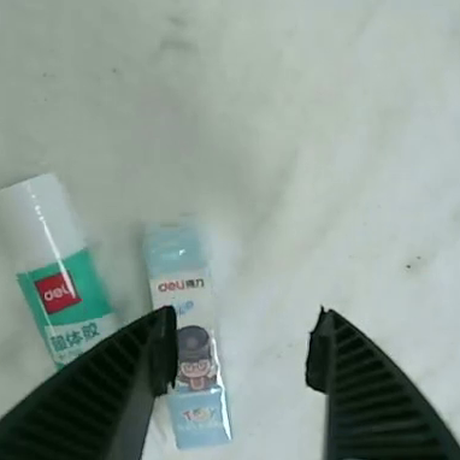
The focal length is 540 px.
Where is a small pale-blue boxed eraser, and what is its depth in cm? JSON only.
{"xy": [190, 361], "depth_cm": 15.1}
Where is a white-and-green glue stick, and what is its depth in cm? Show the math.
Pixel: (54, 267)
Edges: (18, 282), (92, 254)
Span in the image = √((92 − 18)² + (282 − 254)²) = 79 px
Physical span ≈ 2.0 cm
Depth = focal length × physical span / span in the image = 540 × 2.0 / 79 = 13.7 cm
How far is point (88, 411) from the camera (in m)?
0.10
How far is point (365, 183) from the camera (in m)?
0.16
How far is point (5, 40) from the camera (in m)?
0.14
